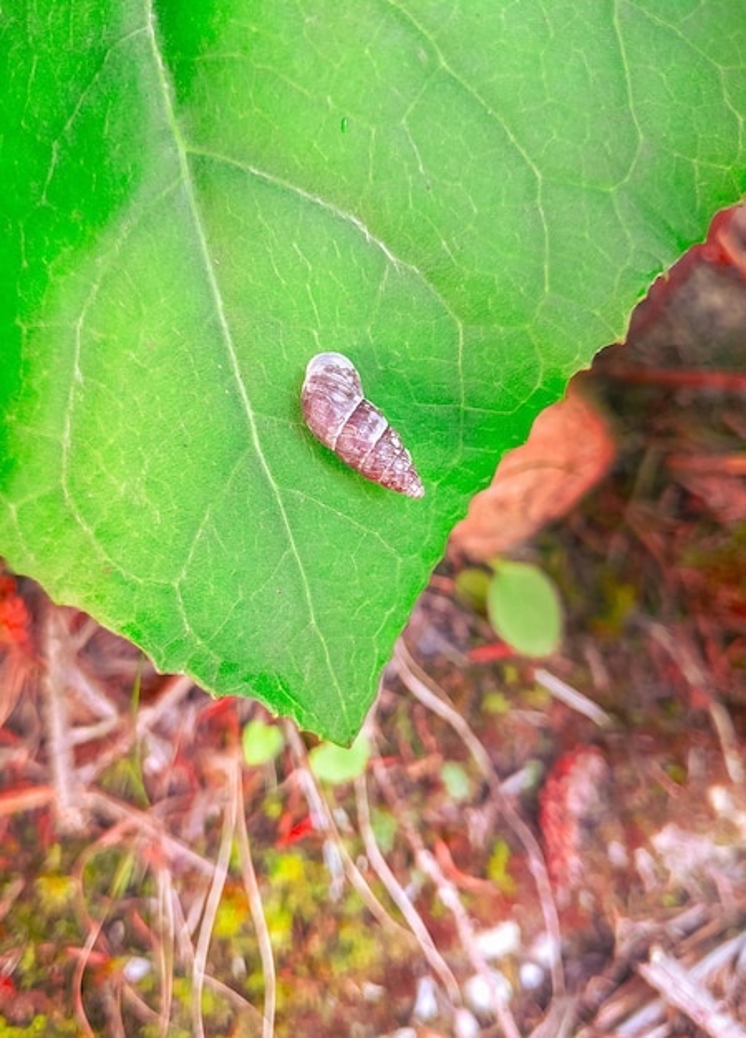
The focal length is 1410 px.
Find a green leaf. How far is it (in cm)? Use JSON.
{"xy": [524, 609], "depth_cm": 17.3}
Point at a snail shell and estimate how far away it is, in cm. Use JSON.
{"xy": [355, 425], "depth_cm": 12.3}
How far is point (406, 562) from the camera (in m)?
0.127
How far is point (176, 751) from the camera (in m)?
0.166
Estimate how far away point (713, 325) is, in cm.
18.1
